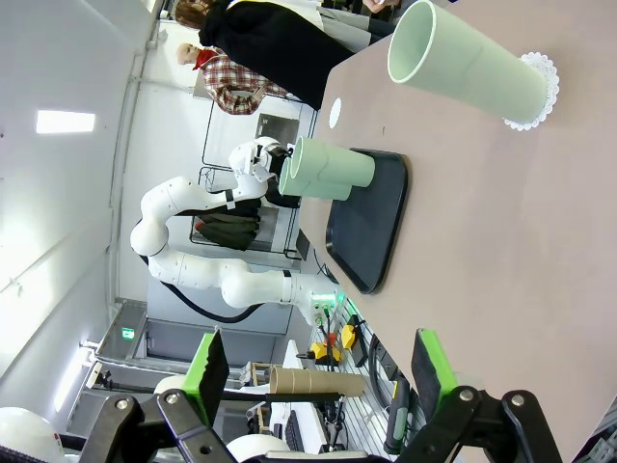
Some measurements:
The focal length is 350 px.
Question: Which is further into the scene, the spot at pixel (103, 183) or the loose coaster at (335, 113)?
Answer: the spot at pixel (103, 183)

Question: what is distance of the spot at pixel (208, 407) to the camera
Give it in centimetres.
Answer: 10.7 cm

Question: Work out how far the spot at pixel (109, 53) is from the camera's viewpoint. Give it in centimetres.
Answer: 283.7 cm

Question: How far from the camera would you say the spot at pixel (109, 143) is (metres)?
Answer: 3.483 m

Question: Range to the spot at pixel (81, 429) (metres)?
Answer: 2.478 m

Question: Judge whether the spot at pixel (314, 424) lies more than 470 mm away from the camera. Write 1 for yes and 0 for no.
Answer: 1

